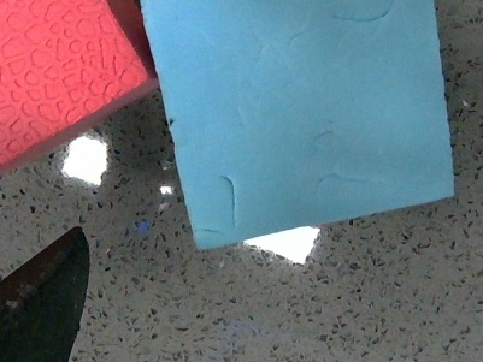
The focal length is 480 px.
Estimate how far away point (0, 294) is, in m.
0.077
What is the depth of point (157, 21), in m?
0.100
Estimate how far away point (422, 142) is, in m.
0.109
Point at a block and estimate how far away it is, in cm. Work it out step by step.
Pixel: (299, 69)
Endpoints: (169, 121), (440, 64)
Size in pixels = sqrt((440 - 169)**2 + (121 - 64)**2) = 277 px
True size ~ 6.1 cm
Distance from the camera = focal length * true size / size in pixels = 480 * 6.1 / 277 = 10.6 cm
